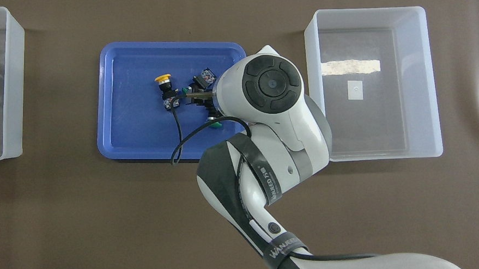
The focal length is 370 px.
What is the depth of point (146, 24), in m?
0.902
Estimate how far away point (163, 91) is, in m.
0.862
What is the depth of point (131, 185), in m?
0.852
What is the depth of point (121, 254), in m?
0.829
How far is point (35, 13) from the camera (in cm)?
89.9
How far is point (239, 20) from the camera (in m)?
0.907
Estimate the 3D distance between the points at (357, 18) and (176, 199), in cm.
60.5
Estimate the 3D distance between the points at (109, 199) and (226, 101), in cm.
48.9
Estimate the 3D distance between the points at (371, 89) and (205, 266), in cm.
56.3
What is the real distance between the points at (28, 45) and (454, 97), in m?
1.021
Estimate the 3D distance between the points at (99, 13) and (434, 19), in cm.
81.6
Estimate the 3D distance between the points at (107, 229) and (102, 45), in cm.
42.6
